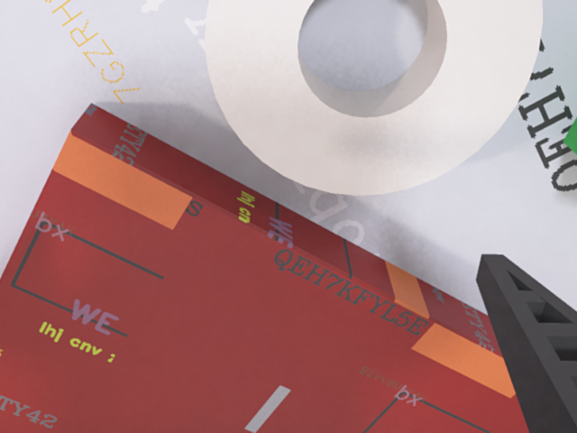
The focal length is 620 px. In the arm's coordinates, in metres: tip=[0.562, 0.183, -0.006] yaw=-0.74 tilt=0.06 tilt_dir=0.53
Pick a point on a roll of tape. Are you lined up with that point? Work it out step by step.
Roll of tape: at (383, 121)
Going straight down, the gripper lands at: (238, 107)
Error right in the image ~ 0.034 m
Error up in the image ~ 0.004 m
Image right, in the arm's axes = (cos(yaw), sin(yaw)) = (cos(-0.74), sin(-0.74)) = (0.738, -0.674)
Image up, in the arm's axes = (-sin(yaw), cos(yaw)) = (0.674, 0.738)
Move = error right * image right + error up * image up = 0.034 * (0.738, -0.674) + 0.004 * (0.674, 0.738) = (0.028, -0.020) m
Goal = tip + move = (0.562, 0.183) + (0.028, -0.020) = (0.590, 0.163) m
Length of the move = sqrt(0.028**2 + (-0.020)**2) = 0.034 m
Lined up (within 0.02 m)? 0.034 >= 0.02, so no
